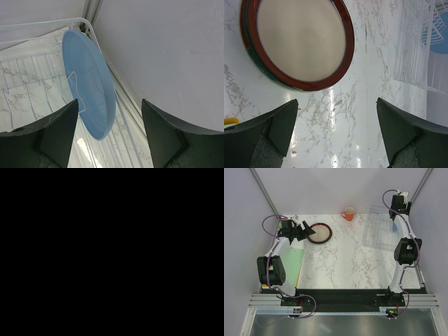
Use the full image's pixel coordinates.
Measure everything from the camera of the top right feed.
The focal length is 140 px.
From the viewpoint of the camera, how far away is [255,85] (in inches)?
9.10

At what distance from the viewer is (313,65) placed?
0.839ft

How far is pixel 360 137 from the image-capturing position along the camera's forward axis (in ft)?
1.350

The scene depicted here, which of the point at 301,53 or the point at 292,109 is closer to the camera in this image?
the point at 292,109

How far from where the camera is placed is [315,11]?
10.02 inches

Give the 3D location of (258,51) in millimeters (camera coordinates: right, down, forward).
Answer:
(-109, -45, 186)

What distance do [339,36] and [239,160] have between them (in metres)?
0.270

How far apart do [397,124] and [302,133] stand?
24.0 cm

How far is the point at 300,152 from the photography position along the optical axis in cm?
29.1

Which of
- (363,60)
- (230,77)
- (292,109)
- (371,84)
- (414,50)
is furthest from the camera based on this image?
(414,50)

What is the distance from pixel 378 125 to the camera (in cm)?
47.1

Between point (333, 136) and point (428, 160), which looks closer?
point (428, 160)

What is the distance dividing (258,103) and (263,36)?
112 millimetres

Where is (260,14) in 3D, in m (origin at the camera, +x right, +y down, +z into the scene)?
(-0.111, -0.102, 0.196)

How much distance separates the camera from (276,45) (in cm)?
21.3

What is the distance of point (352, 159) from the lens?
0.398 meters

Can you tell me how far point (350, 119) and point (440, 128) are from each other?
32.0 centimetres
